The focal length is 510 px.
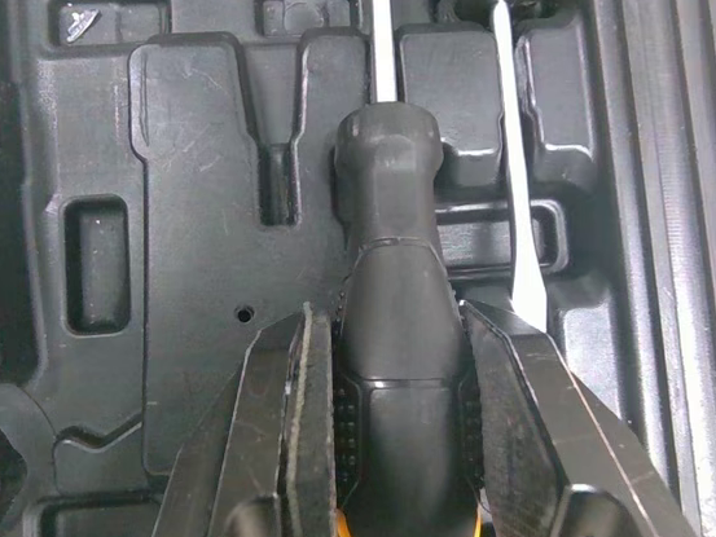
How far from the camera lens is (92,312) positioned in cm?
11.2

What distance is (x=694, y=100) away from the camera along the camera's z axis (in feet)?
0.35

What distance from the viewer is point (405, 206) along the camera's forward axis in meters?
0.09

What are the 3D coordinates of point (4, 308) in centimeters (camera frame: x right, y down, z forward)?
(-7.1, 0.8, 10.0)

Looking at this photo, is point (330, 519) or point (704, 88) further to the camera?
point (704, 88)

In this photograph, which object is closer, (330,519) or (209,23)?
(330,519)

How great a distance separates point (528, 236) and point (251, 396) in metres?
0.07

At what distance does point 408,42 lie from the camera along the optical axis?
10.9cm

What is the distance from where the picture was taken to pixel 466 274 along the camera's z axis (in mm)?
116

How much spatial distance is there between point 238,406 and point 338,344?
0.078 ft

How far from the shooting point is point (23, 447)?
10.3cm

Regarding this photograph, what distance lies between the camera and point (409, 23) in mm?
123

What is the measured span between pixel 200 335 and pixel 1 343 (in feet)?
0.13

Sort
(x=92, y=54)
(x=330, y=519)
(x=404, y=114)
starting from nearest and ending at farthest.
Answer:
(x=330, y=519), (x=404, y=114), (x=92, y=54)

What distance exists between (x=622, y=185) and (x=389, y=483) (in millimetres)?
76

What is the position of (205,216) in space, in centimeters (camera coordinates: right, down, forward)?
(-3.1, -1.0, 10.3)

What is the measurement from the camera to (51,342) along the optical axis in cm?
10.6
